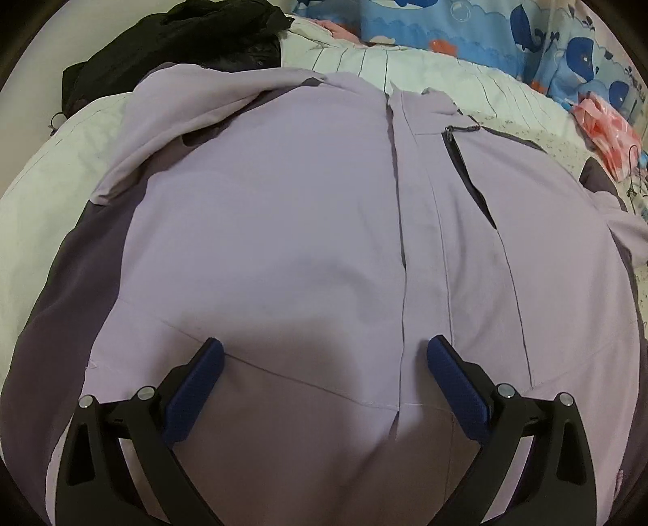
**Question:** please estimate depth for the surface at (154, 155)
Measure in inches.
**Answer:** roughly 7 in

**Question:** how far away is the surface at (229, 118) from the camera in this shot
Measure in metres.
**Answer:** roughly 0.24 m

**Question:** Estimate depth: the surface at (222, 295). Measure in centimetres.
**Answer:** roughly 14 cm

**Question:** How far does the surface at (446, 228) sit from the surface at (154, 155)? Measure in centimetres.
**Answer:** roughly 27 cm

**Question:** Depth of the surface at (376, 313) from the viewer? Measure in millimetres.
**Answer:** roughly 132 mm

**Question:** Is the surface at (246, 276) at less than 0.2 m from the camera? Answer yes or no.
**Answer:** yes

